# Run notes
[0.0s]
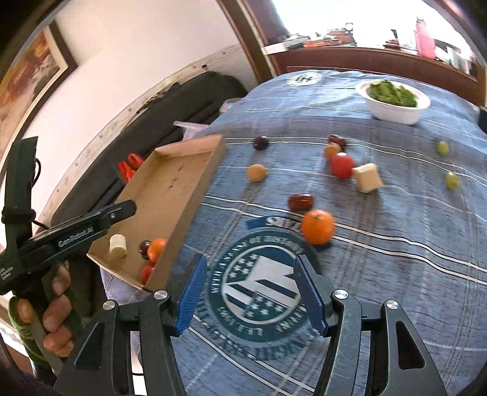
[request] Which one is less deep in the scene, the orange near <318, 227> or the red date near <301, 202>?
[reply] the orange
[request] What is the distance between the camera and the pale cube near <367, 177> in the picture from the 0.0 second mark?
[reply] Close to 0.173 metres.
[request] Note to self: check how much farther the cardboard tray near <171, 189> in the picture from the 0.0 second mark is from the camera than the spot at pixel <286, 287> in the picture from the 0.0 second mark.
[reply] 0.173 metres, approximately.
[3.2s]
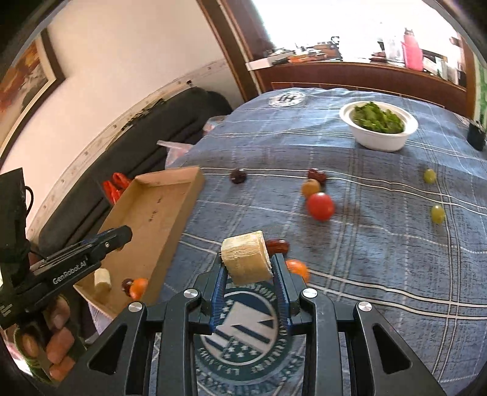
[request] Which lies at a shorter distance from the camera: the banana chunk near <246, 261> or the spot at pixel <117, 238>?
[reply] The banana chunk near <246, 261> is closer to the camera.
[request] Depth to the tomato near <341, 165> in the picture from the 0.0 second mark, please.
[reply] Approximately 0.202 metres.
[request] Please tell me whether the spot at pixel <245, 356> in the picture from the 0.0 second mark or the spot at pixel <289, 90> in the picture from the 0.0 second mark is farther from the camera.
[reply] That would be the spot at pixel <289, 90> in the picture from the 0.0 second mark.
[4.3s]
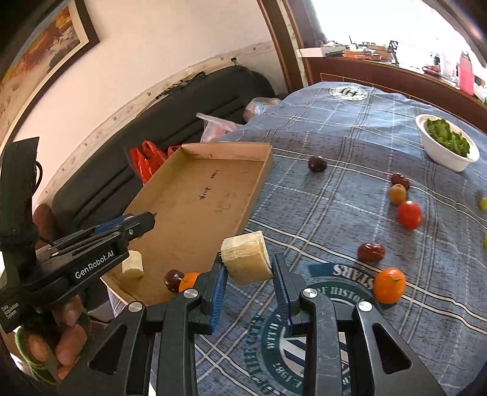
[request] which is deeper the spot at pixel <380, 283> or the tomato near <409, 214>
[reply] The more distant is the tomato near <409, 214>.
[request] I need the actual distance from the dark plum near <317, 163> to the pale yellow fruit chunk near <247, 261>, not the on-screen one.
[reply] Roughly 0.210 metres.
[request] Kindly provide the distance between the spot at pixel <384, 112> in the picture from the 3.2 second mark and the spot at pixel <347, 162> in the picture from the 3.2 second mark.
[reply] They're about 0.122 metres apart.
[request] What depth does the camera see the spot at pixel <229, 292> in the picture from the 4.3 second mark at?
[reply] 0.191 metres from the camera.
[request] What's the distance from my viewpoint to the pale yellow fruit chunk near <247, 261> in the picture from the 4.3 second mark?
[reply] Approximately 0.105 metres.
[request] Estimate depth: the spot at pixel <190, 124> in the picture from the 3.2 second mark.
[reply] Maybe 1.112 metres.
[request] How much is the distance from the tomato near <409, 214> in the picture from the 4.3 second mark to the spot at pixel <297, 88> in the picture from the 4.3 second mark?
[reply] Estimated: 1.433 metres.
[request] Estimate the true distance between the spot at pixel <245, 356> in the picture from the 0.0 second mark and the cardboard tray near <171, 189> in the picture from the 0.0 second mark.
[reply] It comes to 0.305 metres.
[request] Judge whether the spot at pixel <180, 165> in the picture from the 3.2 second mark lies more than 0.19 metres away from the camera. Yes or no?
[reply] Yes
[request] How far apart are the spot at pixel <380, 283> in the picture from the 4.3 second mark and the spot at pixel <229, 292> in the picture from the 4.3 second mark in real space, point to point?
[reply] About 0.156 metres.
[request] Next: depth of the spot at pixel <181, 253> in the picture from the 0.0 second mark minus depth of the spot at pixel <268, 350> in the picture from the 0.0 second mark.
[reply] It's 0.108 metres farther away.
